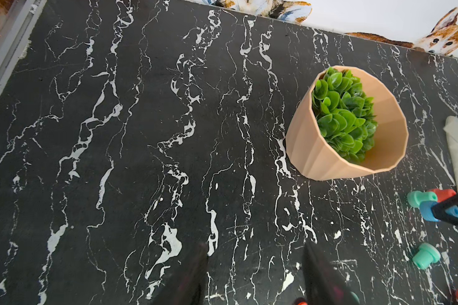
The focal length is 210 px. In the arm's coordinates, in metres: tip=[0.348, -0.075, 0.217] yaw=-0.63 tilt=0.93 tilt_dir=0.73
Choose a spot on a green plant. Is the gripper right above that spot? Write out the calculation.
Green plant: at (342, 106)
Spot straight below the gripper: (216, 245)
Offset right in the image: about 0.119 m
Offset up in the image: about 0.134 m
Image right, in the arm's axes = (cos(yaw), sin(yaw)) = (cos(-0.63), sin(-0.63)) = (0.808, -0.589)
Image up, in the arm's axes = (-sin(yaw), cos(yaw)) = (0.589, 0.808)
Move = offset right * image right + offset up * image up = 0.119 * (0.808, -0.589) + 0.134 * (0.589, 0.808) = (0.175, 0.038) m
New position = tip + move = (0.348, -0.075) + (0.175, 0.038) = (0.523, -0.037) m
Distance to move = sqrt(0.175^2 + 0.038^2) = 0.179 m
Lined up (within 0.02 m)? 0.179 >= 0.02, so no
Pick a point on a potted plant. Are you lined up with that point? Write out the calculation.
Potted plant: at (314, 149)
Spot straight below the gripper: (216, 245)
Offset right in the image: about 0.096 m
Offset up in the image: about 0.095 m
Image right, in the arm's axes = (cos(yaw), sin(yaw)) = (cos(-0.63), sin(-0.63)) = (0.808, -0.589)
Image up, in the arm's axes = (-sin(yaw), cos(yaw)) = (0.589, 0.808)
Move = offset right * image right + offset up * image up = 0.096 * (0.808, -0.589) + 0.095 * (0.589, 0.808) = (0.134, 0.020) m
New position = tip + move = (0.348, -0.075) + (0.134, 0.020) = (0.482, -0.055) m
Distance to move = sqrt(0.134^2 + 0.020^2) = 0.135 m
Lined up (within 0.02 m)? 0.135 >= 0.02, so no
